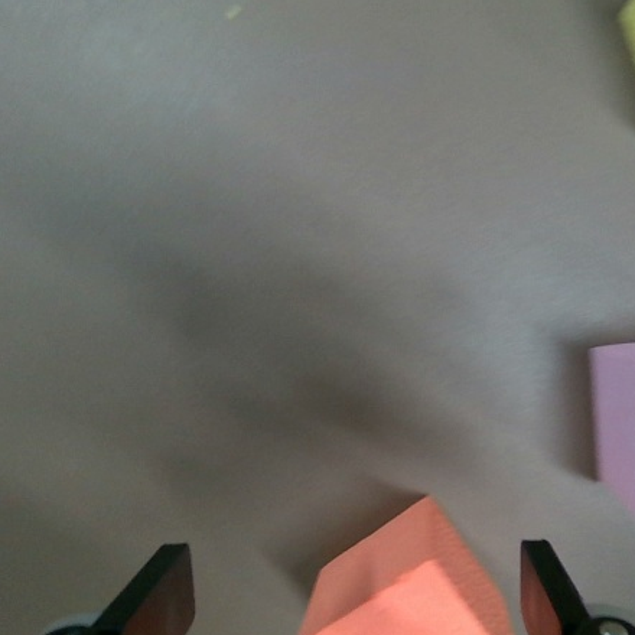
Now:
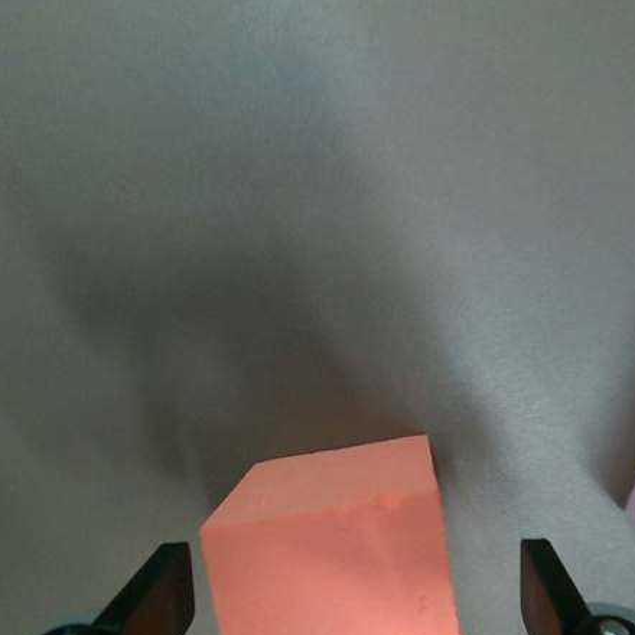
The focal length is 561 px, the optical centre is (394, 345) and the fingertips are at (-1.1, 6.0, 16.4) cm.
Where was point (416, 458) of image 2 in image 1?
[422, 521]
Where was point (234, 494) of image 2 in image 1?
[311, 606]
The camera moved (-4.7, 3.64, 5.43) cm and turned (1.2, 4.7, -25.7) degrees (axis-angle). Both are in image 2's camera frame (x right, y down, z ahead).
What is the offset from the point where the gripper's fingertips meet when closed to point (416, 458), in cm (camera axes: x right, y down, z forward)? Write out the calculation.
In image 1: (422, 521)
Lens distortion: small
Corrected for the turn = (422, 521) rotated by (-1.2, -4.7, 25.7) degrees = (295, 519)
Shift in x = 295 - 416 = -121 px
Pixels from centre = 295 - 394 = -99 px
Depth = (focal length * move right - pixels from centre * move ahead) / shift = (561 * (-4.7) - (-99) * 5.43) / (-121) = (-2636.7 - (-537.57)) / (-121) = -2099.13 / (-121) = 17.3 cm
Right of the camera = (x - centre x) * depth / focal length = (416 - 394) * 17.3 / 561 = 0.7 cm
Down from the camera = (y - centre y) * depth / focal length = (458 - 345) * 17.3 / 561 = 3.5 cm
From the fingertips = (right, down, depth) - fingertips = (0.7, 3.5, 17.3) - (-1.1, 6.0, 16.4) = (1.8, -2.5, 0.9) cm
Between the fingers? no
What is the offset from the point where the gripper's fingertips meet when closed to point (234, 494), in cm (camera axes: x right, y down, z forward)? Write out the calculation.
In image 1: (311, 606)
Lens distortion: small
Corrected for the turn = (311, 606) rotated by (-1.2, -4.7, 25.7) degrees = (152, 552)
Shift in x = 152 - 234 = -82 px
Pixels from centre = 152 - 394 = -242 px
Depth = (focal length * move right - pixels from centre * move ahead) / shift = (561 * (-4.7) - (-242) * 5.43) / (-82) = (-2636.7 - (-1314.06)) / (-82) = -1322.64 / (-82) = 16.1 cm
Right of the camera = (x - centre x) * depth / focal length = (234 - 394) * 16.1 / 561 = -4.6 cm
Down from the camera = (y - centre y) * depth / focal length = (494 - 345) * 16.1 / 561 = 4.3 cm
From the fingertips = (right, down, depth) - fingertips = (-4.6, 4.3, 16.1) - (-1.1, 6.0, 16.4) = (-3.5, -1.7, -0.3) cm
Between the fingers? maybe
